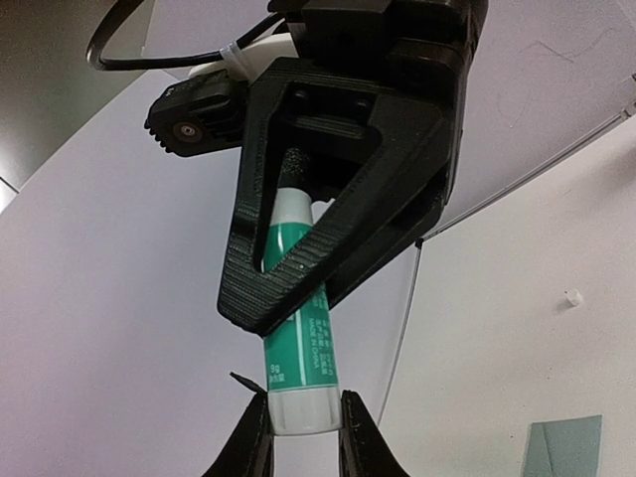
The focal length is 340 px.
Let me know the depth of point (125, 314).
~21.6 inches

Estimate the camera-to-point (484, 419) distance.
~17.3 inches

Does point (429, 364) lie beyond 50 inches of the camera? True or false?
false

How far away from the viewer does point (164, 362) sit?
~21.5 inches

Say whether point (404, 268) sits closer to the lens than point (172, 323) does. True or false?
false

